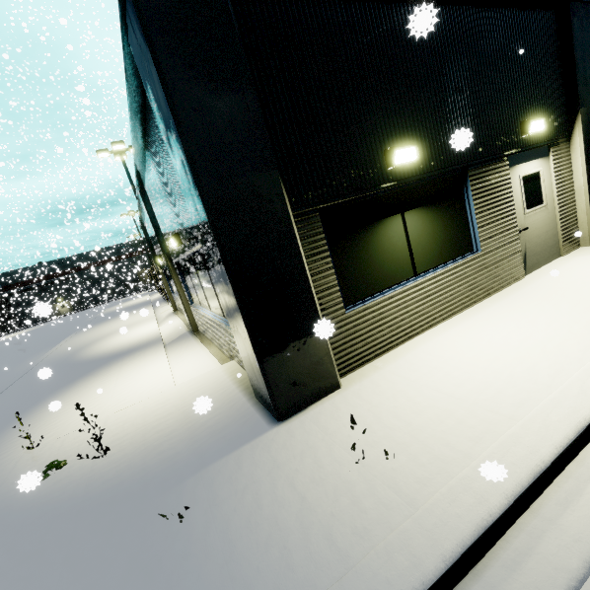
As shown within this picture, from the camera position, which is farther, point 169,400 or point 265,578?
point 169,400

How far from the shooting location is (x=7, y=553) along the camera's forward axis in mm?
3113

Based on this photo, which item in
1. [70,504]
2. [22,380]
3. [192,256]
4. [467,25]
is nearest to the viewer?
[70,504]

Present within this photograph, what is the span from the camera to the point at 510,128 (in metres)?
5.86

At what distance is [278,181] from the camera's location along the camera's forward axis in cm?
374

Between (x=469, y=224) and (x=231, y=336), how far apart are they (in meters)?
4.81

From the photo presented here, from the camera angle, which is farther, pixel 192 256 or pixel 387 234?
pixel 192 256

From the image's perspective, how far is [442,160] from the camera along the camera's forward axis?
16.9 feet

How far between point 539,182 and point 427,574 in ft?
24.5

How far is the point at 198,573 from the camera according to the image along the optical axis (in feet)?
7.53

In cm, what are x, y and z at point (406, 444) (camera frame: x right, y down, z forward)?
(105, 140, 290)

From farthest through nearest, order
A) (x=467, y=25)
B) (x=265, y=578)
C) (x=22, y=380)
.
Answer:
(x=22, y=380)
(x=467, y=25)
(x=265, y=578)

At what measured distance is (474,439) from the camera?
271 cm

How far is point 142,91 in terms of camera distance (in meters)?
4.96

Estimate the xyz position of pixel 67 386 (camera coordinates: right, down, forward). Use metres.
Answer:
(-6.22, 2.51, 8.75)

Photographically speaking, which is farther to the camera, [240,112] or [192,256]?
[192,256]

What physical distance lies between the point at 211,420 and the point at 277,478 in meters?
1.78

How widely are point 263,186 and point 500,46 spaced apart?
5.50 meters

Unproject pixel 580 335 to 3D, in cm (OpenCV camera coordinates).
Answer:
(346, 50, 374)

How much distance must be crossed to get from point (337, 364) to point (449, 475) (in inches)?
84.6

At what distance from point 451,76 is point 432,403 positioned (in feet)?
16.9

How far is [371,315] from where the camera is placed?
467 centimetres

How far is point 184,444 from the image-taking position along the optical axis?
406 centimetres
